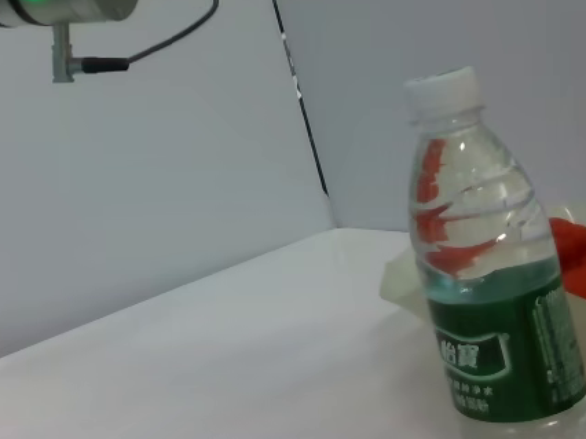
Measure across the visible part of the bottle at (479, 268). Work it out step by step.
Real size: about 5.8 cm
Edges: (421, 282), (557, 250)
Apparent size = sqrt((557 - 421)^2 + (282 - 250)^2) = 140 px
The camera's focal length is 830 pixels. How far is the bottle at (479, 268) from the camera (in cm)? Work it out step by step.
Distance from the camera = focal length * real size / apparent size = 830 * 5.8 / 140 = 34.4 cm
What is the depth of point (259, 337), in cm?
63.8
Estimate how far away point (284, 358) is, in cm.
58.3
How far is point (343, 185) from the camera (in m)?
0.920
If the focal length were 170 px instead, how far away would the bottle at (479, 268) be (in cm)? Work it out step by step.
Distance from the camera = focal length * real size / apparent size = 170 * 5.8 / 140 = 7.0 cm
